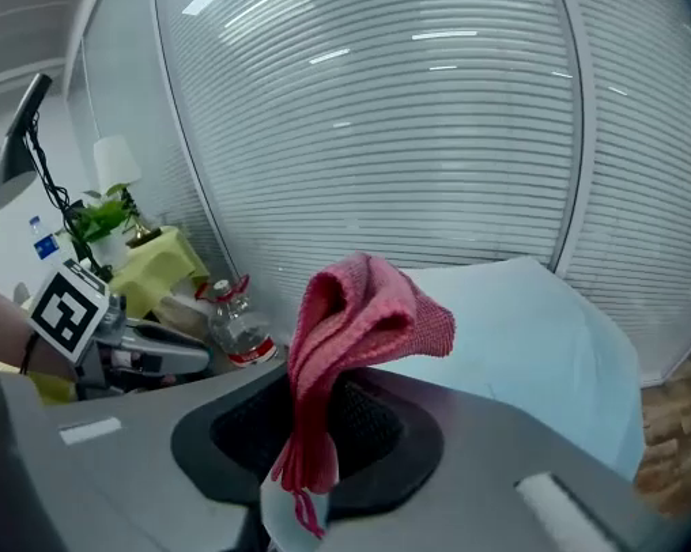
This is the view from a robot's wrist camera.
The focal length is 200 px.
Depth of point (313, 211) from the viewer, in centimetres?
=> 55.2 centimetres
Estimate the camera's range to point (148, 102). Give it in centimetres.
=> 39.7 centimetres
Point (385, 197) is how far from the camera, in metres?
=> 0.473 metres
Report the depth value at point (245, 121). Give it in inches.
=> 16.6 inches
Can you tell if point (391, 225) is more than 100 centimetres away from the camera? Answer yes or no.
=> no
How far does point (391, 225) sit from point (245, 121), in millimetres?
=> 487 millimetres
